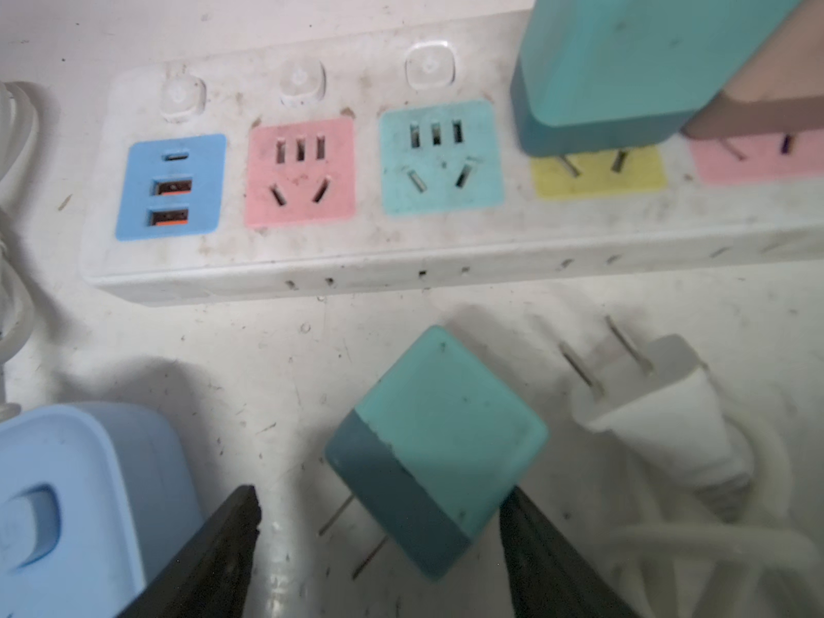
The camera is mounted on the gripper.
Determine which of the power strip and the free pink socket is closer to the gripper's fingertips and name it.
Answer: The power strip
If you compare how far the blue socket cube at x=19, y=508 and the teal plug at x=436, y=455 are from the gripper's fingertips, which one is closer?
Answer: The teal plug
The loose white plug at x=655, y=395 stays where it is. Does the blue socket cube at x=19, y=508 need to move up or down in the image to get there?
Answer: Up
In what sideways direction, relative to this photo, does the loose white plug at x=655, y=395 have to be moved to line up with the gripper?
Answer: Left
